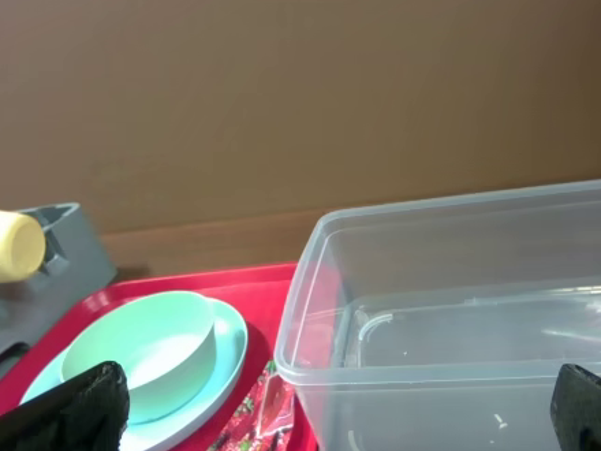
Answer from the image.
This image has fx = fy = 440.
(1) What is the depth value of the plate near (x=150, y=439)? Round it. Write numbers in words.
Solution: twenty-nine centimetres
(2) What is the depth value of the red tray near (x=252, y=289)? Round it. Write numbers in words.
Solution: forty-seven centimetres
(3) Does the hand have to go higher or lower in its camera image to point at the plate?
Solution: down
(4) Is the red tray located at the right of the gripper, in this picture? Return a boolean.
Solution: false
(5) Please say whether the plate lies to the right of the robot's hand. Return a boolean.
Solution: false
